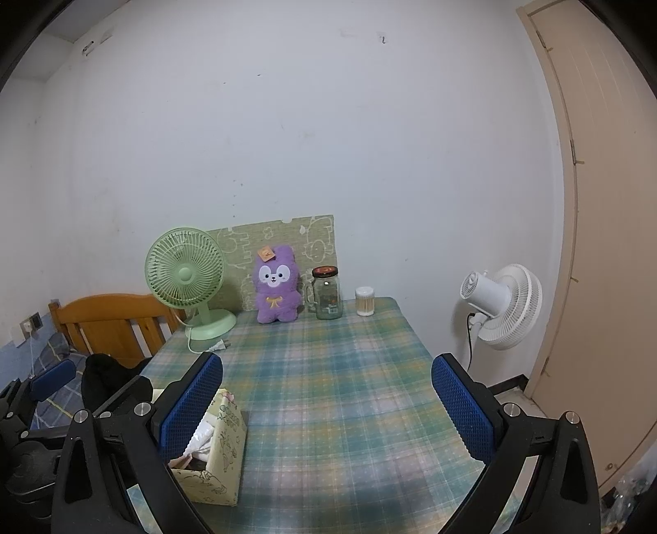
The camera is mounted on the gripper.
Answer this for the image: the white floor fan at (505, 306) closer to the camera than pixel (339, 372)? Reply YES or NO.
NO
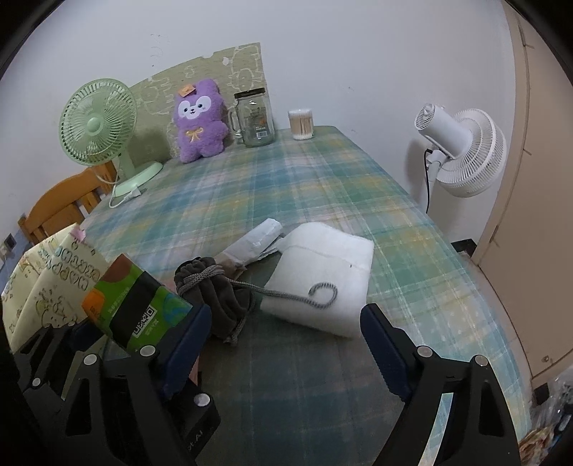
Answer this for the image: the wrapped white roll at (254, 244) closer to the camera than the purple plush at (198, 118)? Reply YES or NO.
YES
